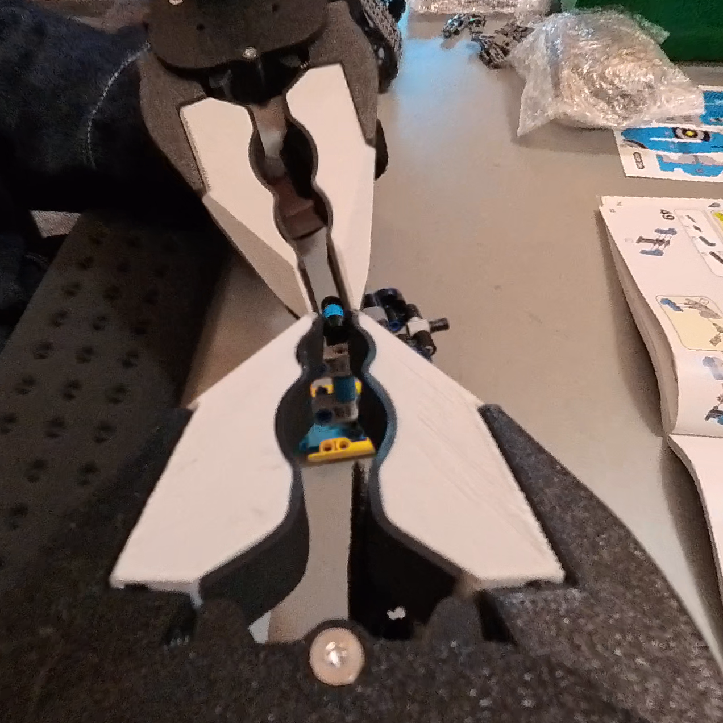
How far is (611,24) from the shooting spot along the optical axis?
0.377 m

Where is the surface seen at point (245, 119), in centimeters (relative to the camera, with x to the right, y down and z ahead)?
(-4.5, -9.1, 17.1)

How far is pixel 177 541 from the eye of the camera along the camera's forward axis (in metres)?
0.067

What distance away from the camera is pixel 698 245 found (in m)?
0.302

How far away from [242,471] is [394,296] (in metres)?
0.109

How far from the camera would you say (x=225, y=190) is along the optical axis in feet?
0.534

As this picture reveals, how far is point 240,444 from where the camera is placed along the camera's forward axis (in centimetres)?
8.4

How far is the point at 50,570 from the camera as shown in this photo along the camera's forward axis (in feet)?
0.204

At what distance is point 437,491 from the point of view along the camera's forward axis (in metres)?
0.077

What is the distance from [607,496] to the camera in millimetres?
228

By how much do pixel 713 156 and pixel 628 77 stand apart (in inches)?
3.59

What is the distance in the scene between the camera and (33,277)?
0.340 m

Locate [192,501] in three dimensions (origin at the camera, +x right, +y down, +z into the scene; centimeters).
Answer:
(-2.8, 2.3, 7.3)

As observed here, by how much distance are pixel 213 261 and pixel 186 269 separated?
2.2 cm

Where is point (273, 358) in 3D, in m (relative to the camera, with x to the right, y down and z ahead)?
(-0.022, -0.001, 0.108)
